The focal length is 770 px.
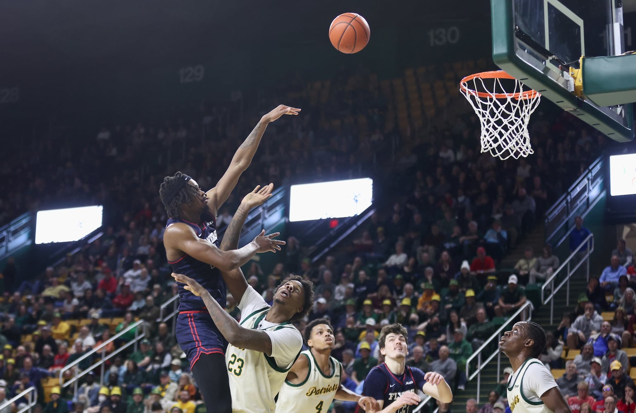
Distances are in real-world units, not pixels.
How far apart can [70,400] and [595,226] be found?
10.1 meters

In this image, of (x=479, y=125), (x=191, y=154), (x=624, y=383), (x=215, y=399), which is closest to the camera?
(x=215, y=399)

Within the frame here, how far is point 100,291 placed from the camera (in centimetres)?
1631

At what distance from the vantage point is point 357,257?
14.6m

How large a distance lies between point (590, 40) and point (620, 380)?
4.84 m

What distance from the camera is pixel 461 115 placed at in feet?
59.4

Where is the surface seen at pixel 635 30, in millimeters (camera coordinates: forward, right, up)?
(9484, 3887, 2153)

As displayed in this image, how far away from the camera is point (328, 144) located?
1878cm

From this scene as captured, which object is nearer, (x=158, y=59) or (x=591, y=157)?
(x=591, y=157)

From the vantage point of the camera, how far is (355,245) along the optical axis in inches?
614

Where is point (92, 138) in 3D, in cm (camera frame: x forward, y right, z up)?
(2294, -668, 200)

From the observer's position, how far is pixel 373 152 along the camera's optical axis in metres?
18.0

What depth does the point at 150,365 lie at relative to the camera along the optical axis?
13398 mm

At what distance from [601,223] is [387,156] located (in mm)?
5243

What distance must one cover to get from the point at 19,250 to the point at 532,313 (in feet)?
44.7

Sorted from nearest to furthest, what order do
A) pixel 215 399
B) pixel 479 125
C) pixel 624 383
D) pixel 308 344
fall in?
1. pixel 215 399
2. pixel 308 344
3. pixel 624 383
4. pixel 479 125

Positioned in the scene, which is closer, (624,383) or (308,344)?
(308,344)

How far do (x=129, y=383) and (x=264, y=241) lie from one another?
8.95 meters

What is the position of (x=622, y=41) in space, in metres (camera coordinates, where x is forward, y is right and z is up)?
(6.91, 2.71, 1.48)

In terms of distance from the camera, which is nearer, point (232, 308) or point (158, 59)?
point (232, 308)

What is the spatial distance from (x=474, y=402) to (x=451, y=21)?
12.3 metres

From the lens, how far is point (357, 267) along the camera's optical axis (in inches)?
572

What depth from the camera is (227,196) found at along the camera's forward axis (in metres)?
5.83
